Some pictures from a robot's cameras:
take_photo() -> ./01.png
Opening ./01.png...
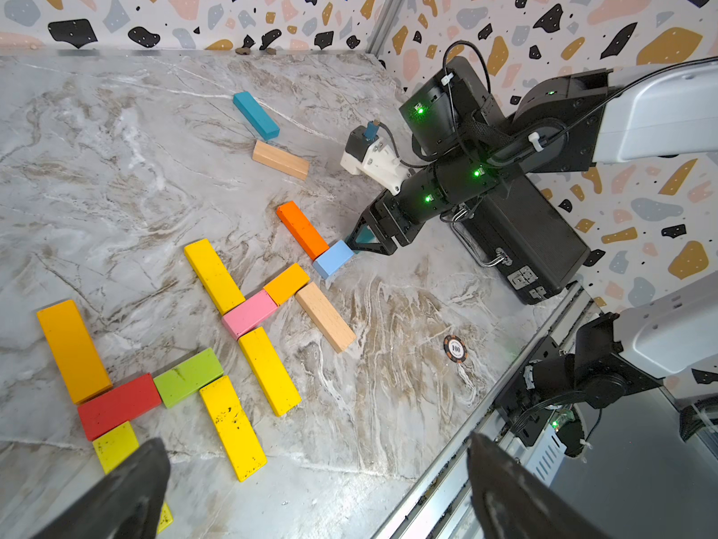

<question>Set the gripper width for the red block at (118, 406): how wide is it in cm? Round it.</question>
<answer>3 cm</answer>
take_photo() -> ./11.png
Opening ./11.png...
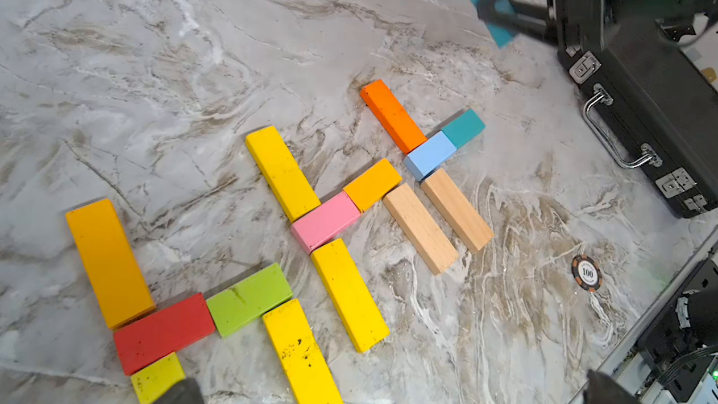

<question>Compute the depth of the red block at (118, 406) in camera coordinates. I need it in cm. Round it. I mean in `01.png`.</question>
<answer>27 cm</answer>
